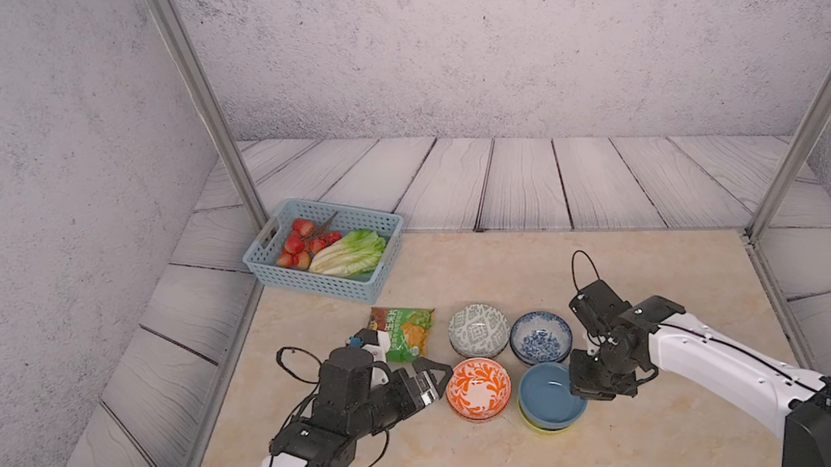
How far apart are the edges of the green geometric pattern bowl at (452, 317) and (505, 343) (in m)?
0.12
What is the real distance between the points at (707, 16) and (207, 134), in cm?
96.5
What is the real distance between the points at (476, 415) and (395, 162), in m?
0.57
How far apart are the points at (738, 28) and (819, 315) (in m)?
0.59
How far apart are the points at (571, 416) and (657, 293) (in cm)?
40.4
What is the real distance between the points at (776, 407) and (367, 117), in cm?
87.8
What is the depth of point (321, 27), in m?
0.91
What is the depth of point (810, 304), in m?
1.09
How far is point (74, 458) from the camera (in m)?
0.68
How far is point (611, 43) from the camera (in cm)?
93.5
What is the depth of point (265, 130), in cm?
106.0
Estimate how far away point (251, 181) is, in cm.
115.1
